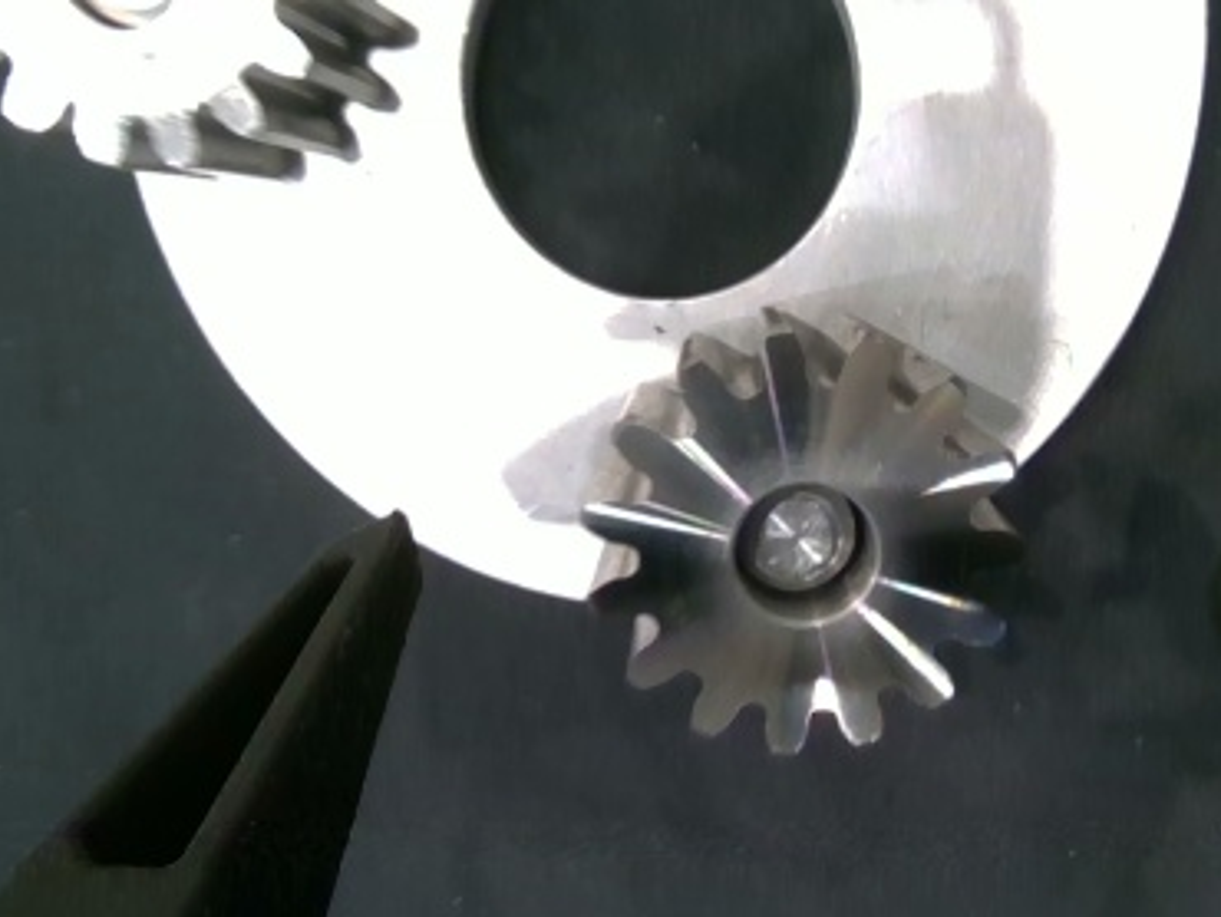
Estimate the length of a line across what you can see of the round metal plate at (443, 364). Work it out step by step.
Physical span ~ 12.8 cm
Opposite edges: (186, 298), (1140, 298)
Span in pixels = 1140 - 186 = 954 px
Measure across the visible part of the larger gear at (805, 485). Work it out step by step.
Physical span ~ 4.9 cm
Opposite edges: (769, 746), (827, 338)
Span in pixels = sqrt((827 - 769)**2 + (746 - 338)**2) = 412 px
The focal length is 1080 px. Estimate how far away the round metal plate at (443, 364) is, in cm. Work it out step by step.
Depth = focal length * physical span / span in pixels = 1080 * 12.8 / 954 = 14.5 cm
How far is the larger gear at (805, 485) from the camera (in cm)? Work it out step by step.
Depth = focal length * physical span / span in pixels = 1080 * 4.9 / 412 = 12.8 cm
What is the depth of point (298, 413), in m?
0.147
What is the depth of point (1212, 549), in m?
0.163
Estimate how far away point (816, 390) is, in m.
0.120
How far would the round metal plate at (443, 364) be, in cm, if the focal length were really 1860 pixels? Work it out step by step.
Depth = focal length * physical span / span in pixels = 1860 * 12.8 / 954 = 25.0 cm
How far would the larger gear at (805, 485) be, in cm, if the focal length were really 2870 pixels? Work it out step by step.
Depth = focal length * physical span / span in pixels = 2870 * 4.9 / 412 = 34.1 cm
